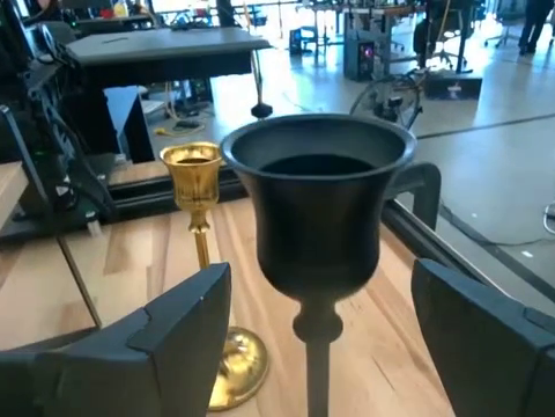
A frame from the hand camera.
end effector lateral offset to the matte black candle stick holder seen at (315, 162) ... 0.1 in to the left
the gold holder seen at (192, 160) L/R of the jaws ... Left
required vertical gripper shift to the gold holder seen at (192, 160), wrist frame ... 0.5 in up
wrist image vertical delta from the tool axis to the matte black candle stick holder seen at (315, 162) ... 1.1 in up
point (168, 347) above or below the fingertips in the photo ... Below
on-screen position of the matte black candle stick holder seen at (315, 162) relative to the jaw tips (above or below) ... Above
